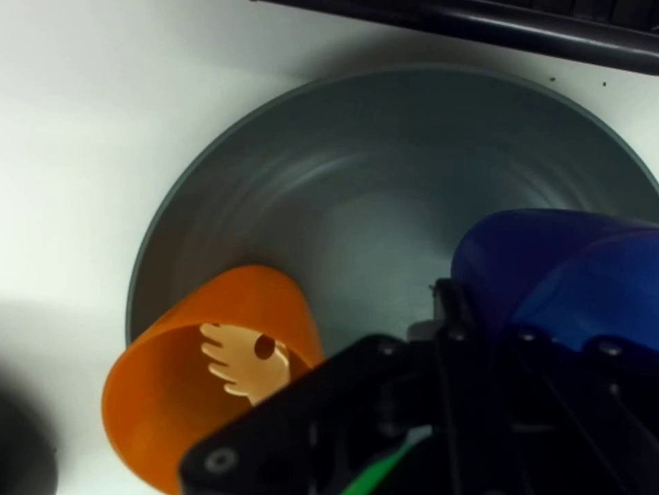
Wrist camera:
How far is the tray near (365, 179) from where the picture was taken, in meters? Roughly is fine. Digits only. 0.24
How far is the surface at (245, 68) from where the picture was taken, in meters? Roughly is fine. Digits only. 0.23
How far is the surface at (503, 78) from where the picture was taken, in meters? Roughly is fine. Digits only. 0.18
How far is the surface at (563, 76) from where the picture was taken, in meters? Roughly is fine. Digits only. 0.22
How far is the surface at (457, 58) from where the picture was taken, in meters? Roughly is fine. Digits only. 0.22
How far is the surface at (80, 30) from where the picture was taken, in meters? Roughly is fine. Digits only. 0.22
